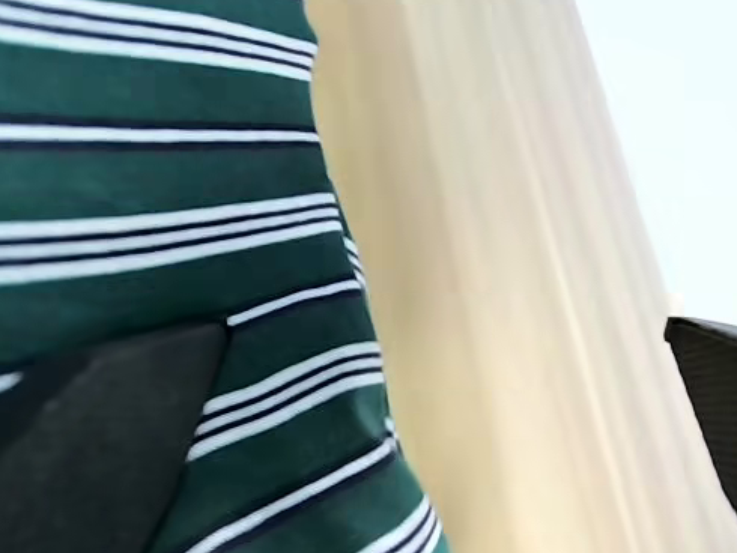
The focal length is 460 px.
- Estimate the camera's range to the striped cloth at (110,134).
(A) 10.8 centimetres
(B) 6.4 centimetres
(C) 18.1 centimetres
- A
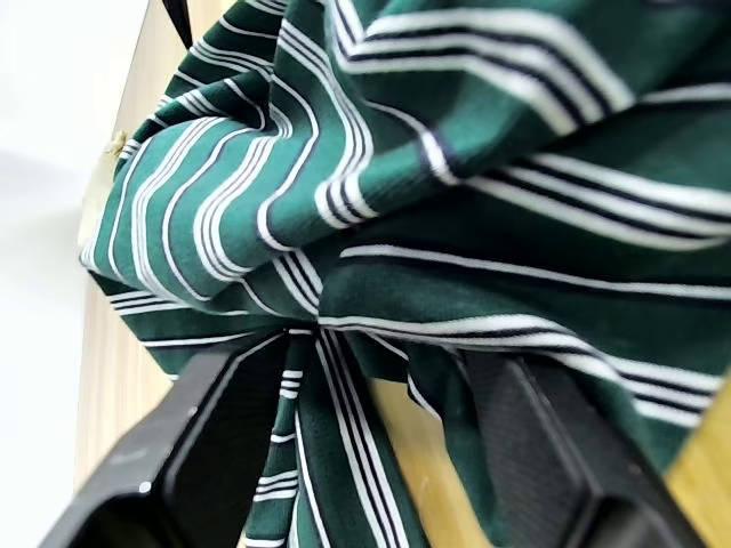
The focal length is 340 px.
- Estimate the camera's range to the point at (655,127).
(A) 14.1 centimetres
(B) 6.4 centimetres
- B
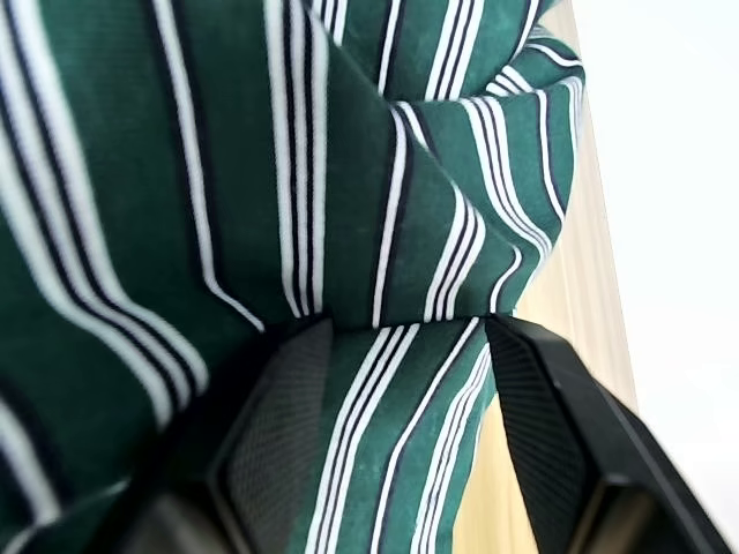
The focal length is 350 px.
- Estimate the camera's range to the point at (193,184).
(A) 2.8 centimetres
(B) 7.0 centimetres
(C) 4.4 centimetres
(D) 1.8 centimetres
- B
